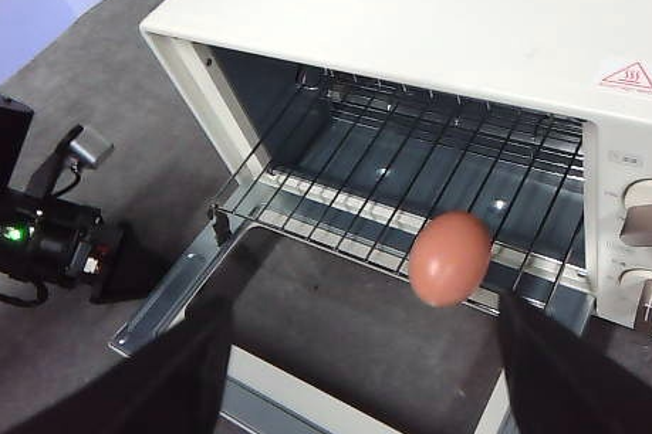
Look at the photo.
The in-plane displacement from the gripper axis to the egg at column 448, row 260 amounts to 5 cm right and 11 cm down.
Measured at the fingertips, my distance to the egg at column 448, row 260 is 25 cm.
